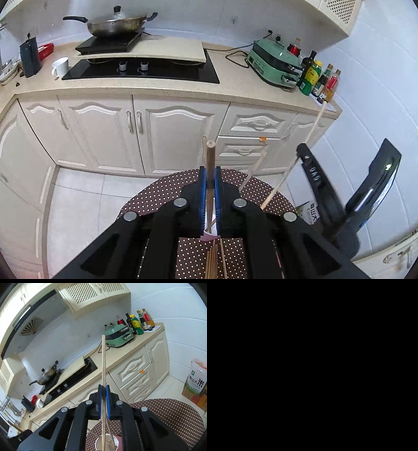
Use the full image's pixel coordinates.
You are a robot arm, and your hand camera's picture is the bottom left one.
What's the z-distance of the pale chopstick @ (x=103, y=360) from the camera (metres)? 0.145 m
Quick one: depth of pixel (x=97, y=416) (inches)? 2.6 in
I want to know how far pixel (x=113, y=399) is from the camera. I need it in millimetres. 87 mm
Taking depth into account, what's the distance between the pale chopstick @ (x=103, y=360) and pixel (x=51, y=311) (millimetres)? 927 mm
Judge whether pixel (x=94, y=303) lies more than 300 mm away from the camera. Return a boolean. true
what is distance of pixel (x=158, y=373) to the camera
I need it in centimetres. 83.6 cm
